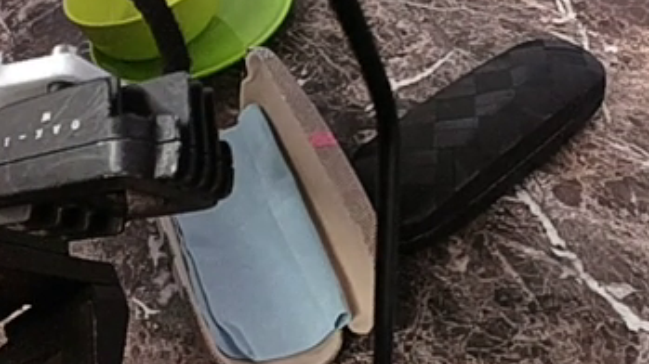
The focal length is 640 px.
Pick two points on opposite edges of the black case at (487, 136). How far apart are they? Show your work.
Actual span ≈ 6.1 cm
Edge pixels: (449, 85), (520, 181)
Span in the image = √((520 - 449)² + (181 - 85)²) = 119 px
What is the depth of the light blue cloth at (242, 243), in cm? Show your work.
Actual span ≈ 6.0 cm
Edge pixels: (190, 266), (309, 214)
Span in the image = √((309 - 190)² + (266 - 214)²) = 130 px
Depth = focal length × actual span / span in the image = 640 × 6.0 / 130 = 29.5 cm
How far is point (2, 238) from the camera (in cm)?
15.0
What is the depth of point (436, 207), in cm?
27.5
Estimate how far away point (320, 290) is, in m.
0.27
